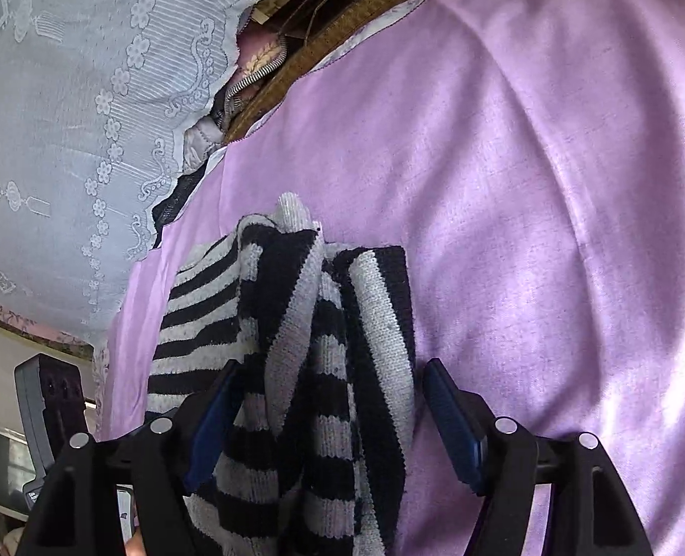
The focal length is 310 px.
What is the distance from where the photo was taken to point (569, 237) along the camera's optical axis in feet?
0.274

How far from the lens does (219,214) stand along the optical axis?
0.906ft

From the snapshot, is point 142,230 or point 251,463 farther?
point 142,230

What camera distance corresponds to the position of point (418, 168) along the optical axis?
135 mm

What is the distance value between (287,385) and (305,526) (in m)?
0.053

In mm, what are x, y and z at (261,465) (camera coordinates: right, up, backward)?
(-26, -60, -83)

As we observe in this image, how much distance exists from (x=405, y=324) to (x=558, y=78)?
12.4 cm

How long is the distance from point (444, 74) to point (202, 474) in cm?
19.0

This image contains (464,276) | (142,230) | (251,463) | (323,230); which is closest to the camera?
(251,463)

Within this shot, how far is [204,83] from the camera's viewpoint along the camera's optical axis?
32.6cm

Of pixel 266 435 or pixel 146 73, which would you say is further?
pixel 146 73

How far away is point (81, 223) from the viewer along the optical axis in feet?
1.713

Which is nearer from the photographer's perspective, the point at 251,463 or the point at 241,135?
the point at 251,463

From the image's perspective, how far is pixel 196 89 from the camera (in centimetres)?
32.9

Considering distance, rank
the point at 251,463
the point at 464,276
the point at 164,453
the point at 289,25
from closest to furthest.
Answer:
the point at 164,453
the point at 251,463
the point at 464,276
the point at 289,25

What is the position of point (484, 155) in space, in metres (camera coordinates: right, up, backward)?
(0.058, 0.051, -0.110)

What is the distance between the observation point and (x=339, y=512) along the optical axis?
7.9cm

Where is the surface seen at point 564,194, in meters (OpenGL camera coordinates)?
(0.078, 0.030, -0.085)

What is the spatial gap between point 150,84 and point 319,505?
49.3 centimetres

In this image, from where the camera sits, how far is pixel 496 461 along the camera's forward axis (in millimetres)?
63

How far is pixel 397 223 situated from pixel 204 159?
1.459 feet

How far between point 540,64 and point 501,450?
14.8 centimetres

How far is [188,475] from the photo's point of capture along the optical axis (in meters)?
0.059
